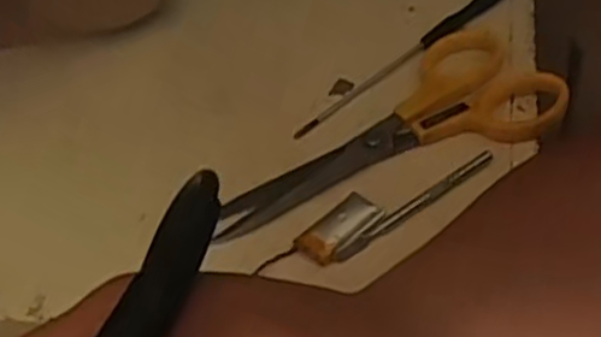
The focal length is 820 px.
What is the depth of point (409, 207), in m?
0.384
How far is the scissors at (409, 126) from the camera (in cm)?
42.5
